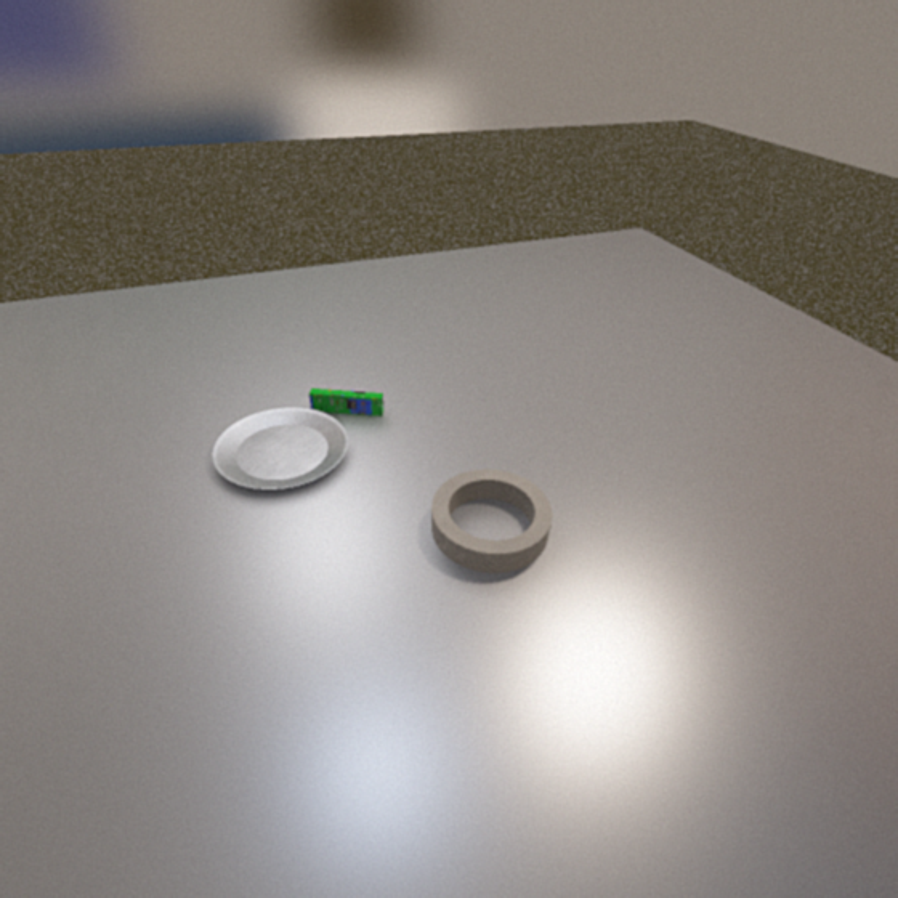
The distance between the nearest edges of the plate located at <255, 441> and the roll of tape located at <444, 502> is 4 inches.
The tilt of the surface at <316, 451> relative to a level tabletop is 1 degree.
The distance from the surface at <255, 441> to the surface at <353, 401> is 4 inches.
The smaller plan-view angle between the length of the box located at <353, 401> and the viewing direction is 87 degrees.
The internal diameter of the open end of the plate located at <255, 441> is 5 inches.
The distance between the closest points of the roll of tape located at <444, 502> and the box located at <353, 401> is 6 inches.
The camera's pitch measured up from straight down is 52 degrees.
